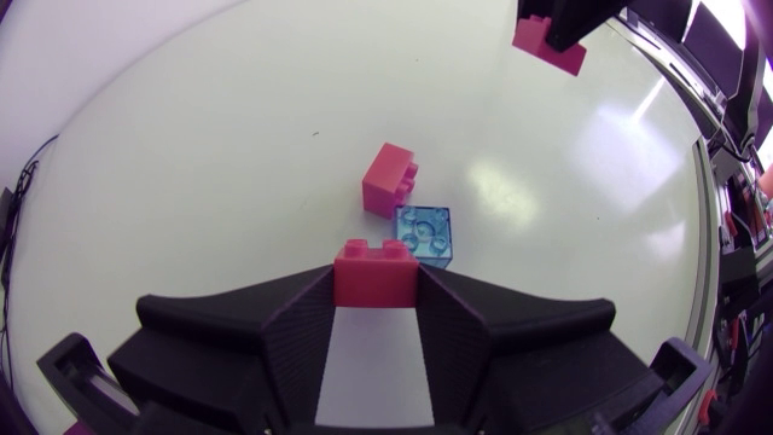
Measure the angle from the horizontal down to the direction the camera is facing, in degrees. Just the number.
63
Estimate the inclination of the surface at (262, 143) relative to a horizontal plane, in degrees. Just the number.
0
